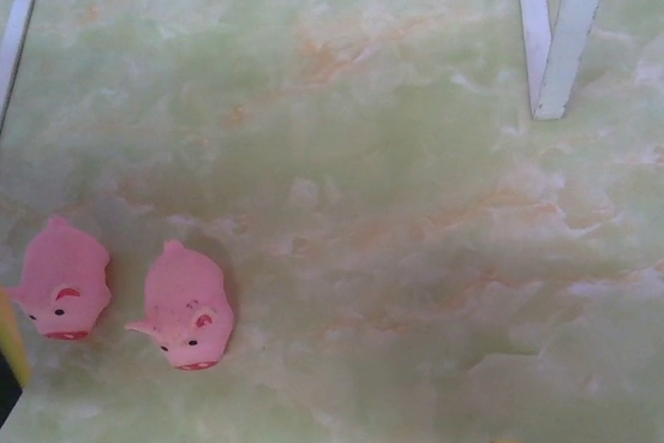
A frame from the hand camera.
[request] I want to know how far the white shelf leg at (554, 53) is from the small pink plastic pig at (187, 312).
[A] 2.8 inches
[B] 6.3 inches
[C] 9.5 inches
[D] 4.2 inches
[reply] [B]
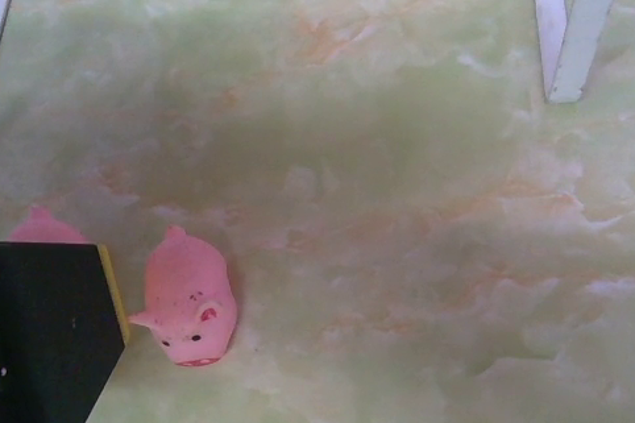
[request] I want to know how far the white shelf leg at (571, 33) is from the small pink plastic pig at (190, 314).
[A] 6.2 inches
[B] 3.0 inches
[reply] [A]
